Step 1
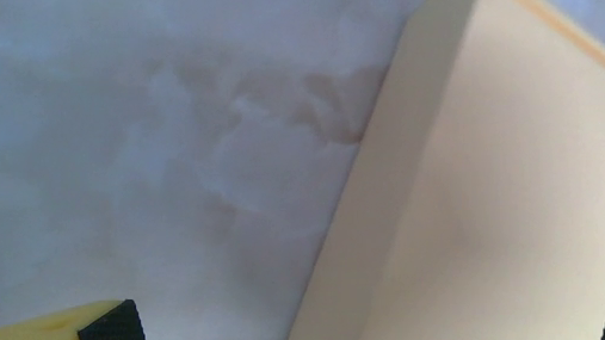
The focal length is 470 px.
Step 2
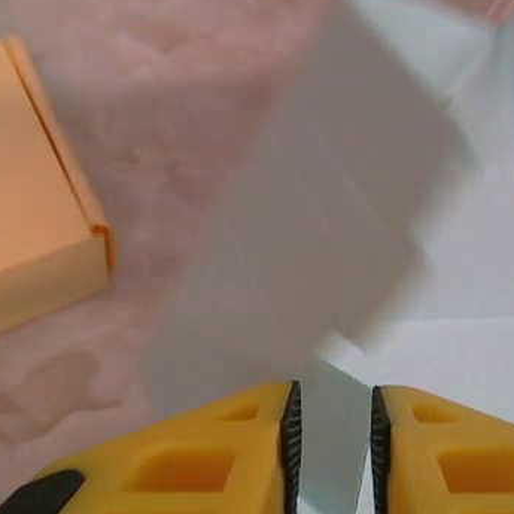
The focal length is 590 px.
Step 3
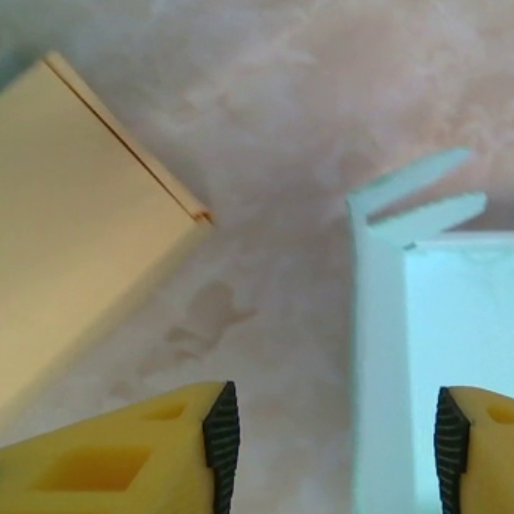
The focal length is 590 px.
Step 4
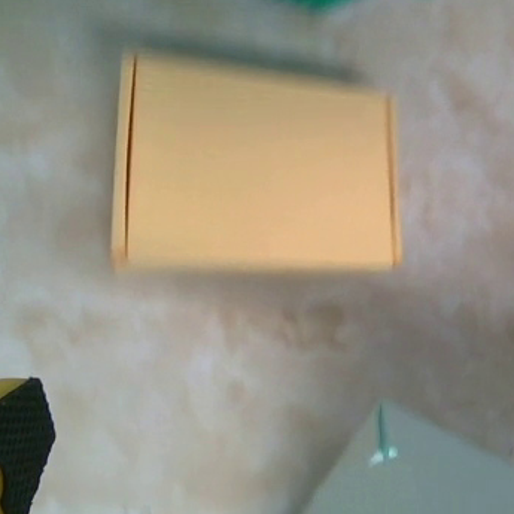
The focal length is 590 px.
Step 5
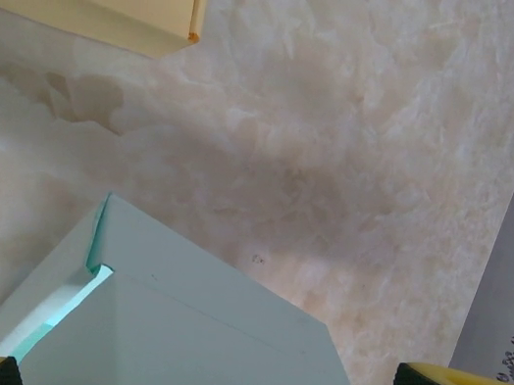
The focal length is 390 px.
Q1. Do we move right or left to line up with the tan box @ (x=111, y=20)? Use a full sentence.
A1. In the photo, the tan box @ (x=111, y=20) is found to the left of the gripper.

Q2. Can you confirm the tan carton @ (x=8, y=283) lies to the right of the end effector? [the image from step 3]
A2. No

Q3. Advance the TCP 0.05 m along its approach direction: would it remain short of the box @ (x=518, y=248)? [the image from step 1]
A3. No

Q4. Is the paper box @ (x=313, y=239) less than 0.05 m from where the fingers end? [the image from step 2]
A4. Yes

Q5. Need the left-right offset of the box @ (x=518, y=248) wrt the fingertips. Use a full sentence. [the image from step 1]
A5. I need to move sideways to line up with the box @ (x=518, y=248), and the move is 0.038 m to the right.

